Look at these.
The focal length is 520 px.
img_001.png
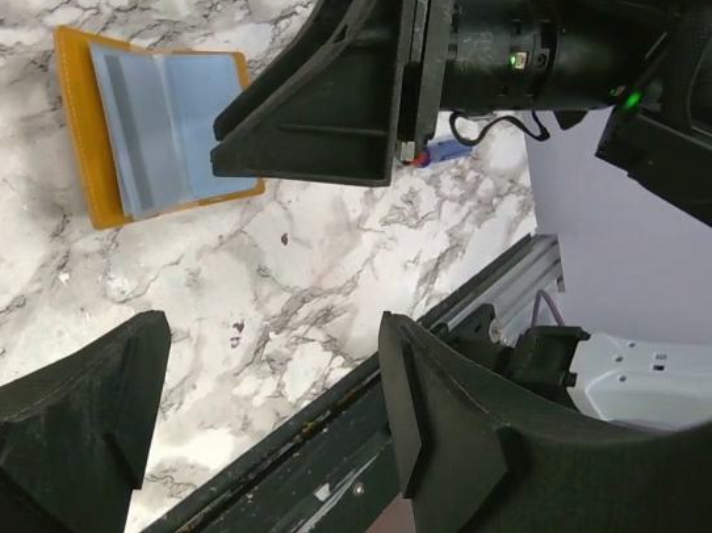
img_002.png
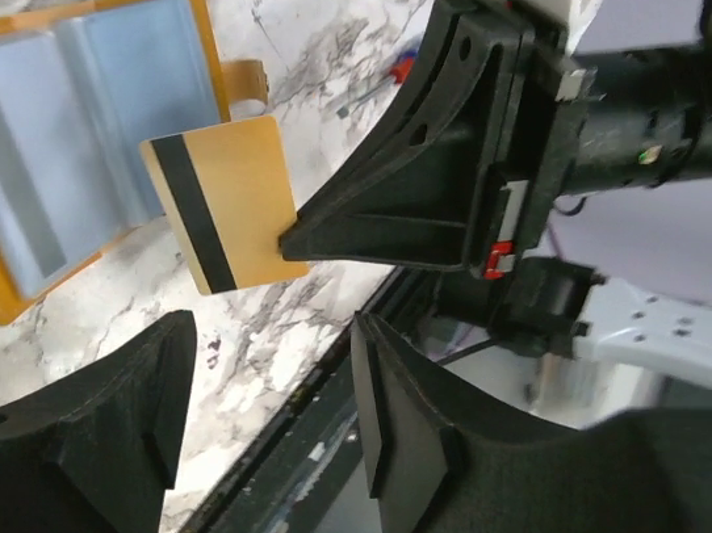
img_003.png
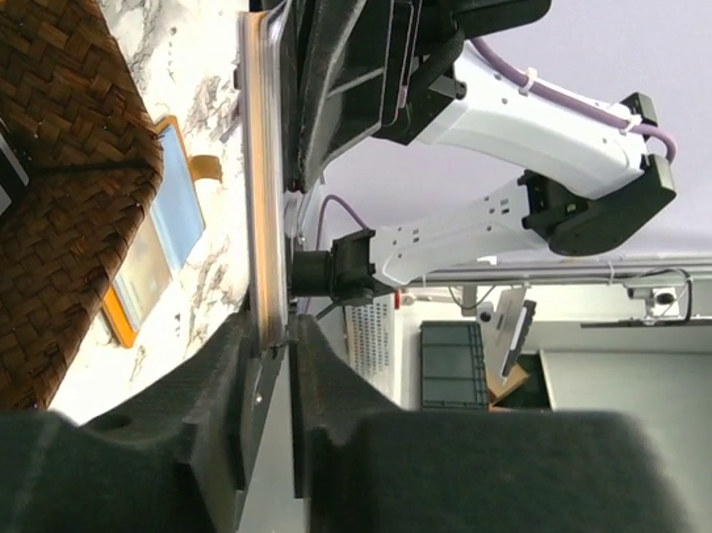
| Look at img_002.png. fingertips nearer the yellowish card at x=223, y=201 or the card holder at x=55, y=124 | The yellowish card |
